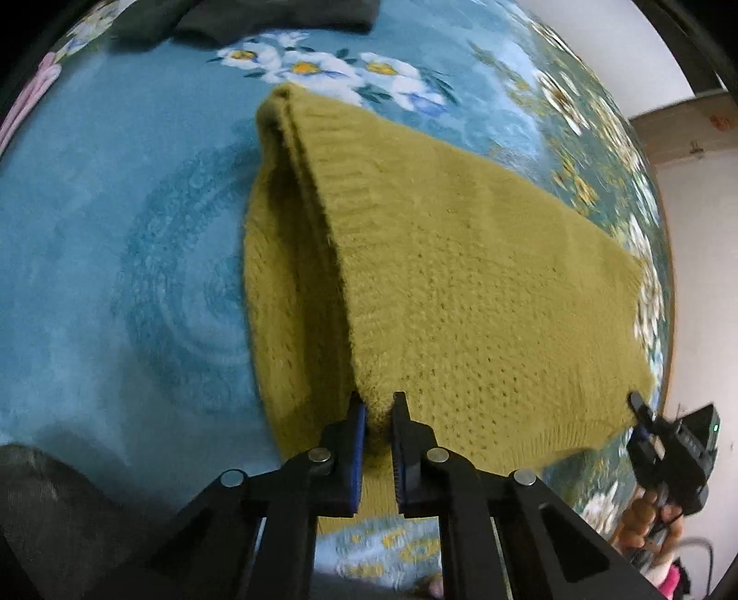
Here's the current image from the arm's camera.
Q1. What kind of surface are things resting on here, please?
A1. They are on a blue surface printed with white and yellow flowers.

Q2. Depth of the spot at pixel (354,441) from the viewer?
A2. approximately 0.083 m

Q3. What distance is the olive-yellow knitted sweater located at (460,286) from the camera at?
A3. approximately 0.153 m

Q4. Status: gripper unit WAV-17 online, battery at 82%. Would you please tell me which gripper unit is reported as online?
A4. The gripper unit reported as online is WAV-17.

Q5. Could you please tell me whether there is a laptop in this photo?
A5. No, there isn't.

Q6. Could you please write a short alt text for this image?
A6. A gripper's dark jaws close on the edge of a folded olive-yellow knitted garment.

